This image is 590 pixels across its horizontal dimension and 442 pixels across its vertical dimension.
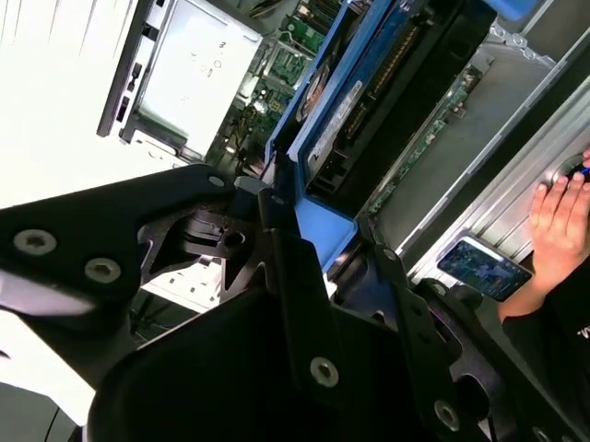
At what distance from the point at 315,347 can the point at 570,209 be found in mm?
575

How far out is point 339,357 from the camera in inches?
2.75

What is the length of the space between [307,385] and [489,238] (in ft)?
2.03

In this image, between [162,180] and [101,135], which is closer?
[162,180]

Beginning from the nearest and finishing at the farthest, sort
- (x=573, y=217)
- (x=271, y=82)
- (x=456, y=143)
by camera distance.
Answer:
(x=456, y=143) < (x=271, y=82) < (x=573, y=217)

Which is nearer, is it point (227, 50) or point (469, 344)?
point (469, 344)

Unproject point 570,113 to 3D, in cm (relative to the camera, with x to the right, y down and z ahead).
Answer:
(37.9, -14.4, 49.4)

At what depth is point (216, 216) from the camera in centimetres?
10.3

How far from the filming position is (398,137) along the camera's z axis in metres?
0.12

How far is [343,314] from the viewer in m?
0.09

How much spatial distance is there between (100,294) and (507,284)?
2.292 feet

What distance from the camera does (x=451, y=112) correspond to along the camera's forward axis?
47.5 centimetres

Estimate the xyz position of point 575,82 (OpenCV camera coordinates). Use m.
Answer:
(0.244, -0.118, 0.312)

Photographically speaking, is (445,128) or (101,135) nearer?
(101,135)

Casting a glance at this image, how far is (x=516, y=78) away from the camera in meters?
0.38

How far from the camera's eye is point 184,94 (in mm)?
343

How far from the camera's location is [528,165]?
53.2 centimetres

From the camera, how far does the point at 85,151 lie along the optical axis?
0.54 metres

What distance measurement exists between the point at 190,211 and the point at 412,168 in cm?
47.0

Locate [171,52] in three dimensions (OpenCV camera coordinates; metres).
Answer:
(-0.110, -0.149, 0.325)

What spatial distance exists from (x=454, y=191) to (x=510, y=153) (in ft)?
0.20

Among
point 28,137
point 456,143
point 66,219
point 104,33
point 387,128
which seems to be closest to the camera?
point 66,219
